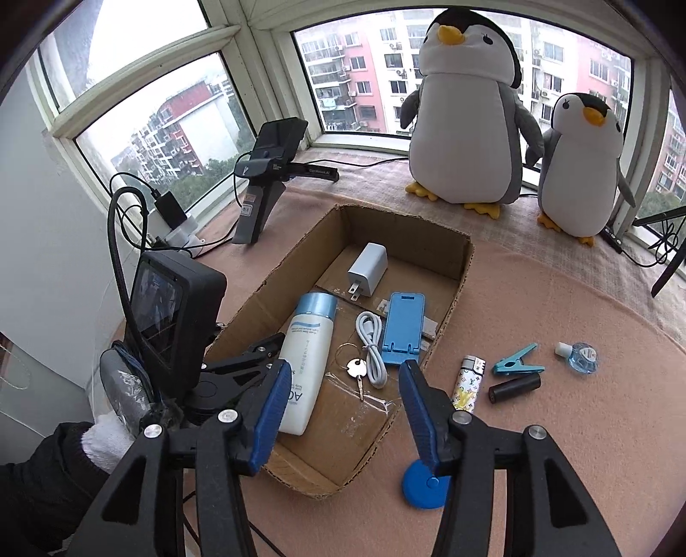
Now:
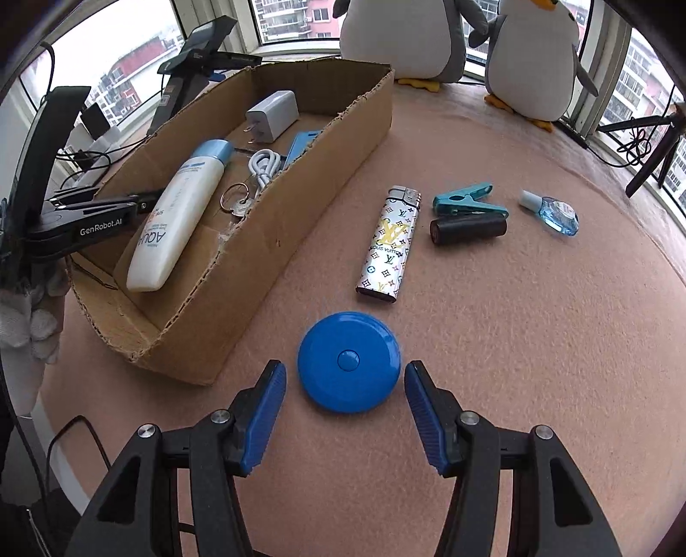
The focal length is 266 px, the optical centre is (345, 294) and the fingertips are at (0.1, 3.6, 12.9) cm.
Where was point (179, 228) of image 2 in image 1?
[312, 388]
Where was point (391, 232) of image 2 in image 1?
[464, 399]
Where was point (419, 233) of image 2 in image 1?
[481, 393]
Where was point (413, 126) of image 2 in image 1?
[481, 277]
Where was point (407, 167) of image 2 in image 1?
[476, 329]
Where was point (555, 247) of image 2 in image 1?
[575, 386]
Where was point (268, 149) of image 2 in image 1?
[370, 312]
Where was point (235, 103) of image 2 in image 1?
[328, 245]
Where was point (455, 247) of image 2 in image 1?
[504, 402]
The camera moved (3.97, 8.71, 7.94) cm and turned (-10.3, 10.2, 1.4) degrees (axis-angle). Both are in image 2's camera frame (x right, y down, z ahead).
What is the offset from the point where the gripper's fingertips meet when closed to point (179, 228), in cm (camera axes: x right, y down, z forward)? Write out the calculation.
Match in image 1: (312, 388)
Lens distortion: too large to triangulate
Depth by eye ≈ 14.4 cm
Right of the camera ≈ -10.8 cm
Down from the camera ≈ -4.3 cm
Offset = (right, down, depth) − fingertips = (-10.8, -4.3, 14.4) − (0.1, 3.6, 12.9) = (-10.9, -7.9, 1.5) cm
If I closed now, would that point be between the fingertips? no
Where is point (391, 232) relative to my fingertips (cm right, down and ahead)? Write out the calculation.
Match in image 1: (464, 399)
Lens distortion: too large to triangulate
Depth by eye ≈ 15.4 cm
Right of the camera ≈ 2.8 cm
Down from the camera ≈ -3.7 cm
Offset = (right, down, depth) − fingertips = (2.8, -3.7, 15.4) − (0.1, 3.6, 12.9) = (2.7, -7.3, 2.5) cm
If I closed now, would that point be between the fingertips? no
